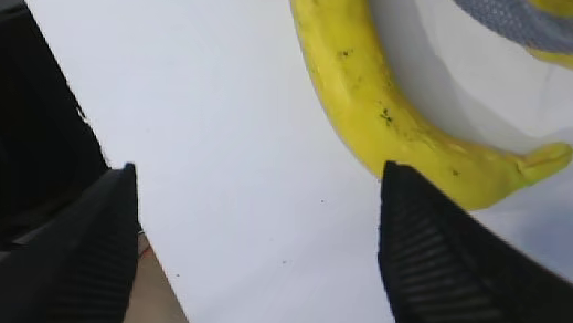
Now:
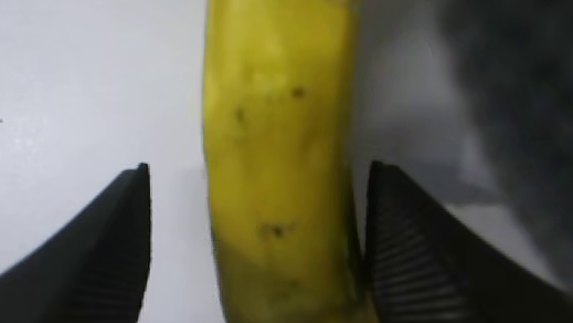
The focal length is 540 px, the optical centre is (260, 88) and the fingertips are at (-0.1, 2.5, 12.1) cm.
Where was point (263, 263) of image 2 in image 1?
[342, 72]
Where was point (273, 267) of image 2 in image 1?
[347, 73]
